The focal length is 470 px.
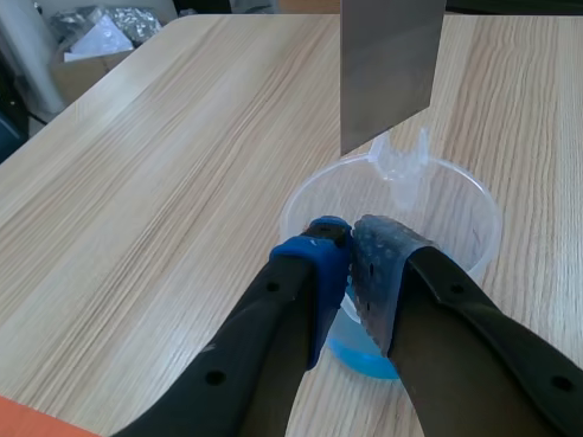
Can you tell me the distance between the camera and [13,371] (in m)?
0.279

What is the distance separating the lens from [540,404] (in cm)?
6.1

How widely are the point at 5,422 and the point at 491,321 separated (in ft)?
0.914

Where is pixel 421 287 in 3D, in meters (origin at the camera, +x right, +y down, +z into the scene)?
(0.026, 0.014, 0.094)

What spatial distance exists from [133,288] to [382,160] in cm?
18.6

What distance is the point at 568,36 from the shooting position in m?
0.467

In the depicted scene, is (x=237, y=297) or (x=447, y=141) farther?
(x=447, y=141)

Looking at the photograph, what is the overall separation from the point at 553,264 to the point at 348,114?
19.5cm

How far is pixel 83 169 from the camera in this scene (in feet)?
1.403

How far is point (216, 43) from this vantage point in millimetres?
585

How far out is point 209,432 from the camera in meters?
0.059

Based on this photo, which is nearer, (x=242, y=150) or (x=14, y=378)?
(x=14, y=378)

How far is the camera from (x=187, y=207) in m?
0.365

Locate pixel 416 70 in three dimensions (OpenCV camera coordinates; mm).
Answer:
(44, -52, 164)

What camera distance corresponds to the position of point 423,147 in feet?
0.794

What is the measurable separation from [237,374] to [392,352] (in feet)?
0.178

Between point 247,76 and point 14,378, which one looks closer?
point 14,378

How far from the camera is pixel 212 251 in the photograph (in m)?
0.326

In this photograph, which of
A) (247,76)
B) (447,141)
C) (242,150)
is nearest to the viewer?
(447,141)

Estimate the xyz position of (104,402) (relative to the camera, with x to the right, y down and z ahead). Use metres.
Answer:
(-0.103, 0.102, 0.255)

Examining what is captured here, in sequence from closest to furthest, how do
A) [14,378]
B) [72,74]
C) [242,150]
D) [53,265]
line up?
[14,378]
[53,265]
[242,150]
[72,74]

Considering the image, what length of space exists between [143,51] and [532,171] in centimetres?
48.2

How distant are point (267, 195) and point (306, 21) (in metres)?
0.324
